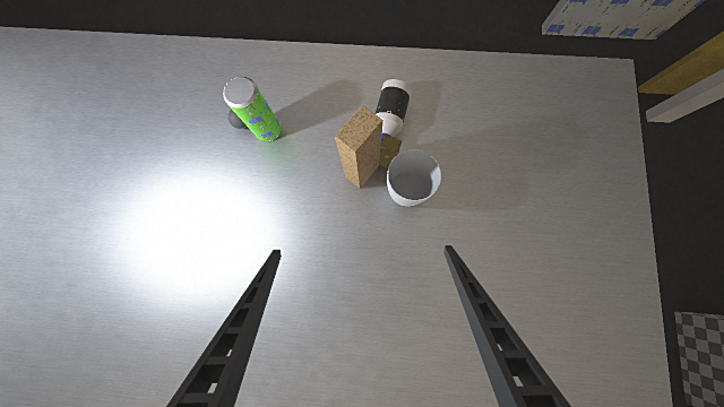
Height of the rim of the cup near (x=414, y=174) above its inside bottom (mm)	88 mm
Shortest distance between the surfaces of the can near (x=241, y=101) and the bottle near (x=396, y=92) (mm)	177 mm
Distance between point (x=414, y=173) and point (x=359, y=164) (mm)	154 mm
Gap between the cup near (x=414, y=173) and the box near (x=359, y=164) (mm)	28 mm
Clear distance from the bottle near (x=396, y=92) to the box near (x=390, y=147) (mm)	9 mm
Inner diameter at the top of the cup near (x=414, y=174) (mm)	80 mm
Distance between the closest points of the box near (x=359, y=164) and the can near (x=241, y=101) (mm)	155 mm
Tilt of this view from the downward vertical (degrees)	11 degrees
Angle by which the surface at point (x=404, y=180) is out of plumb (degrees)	89 degrees
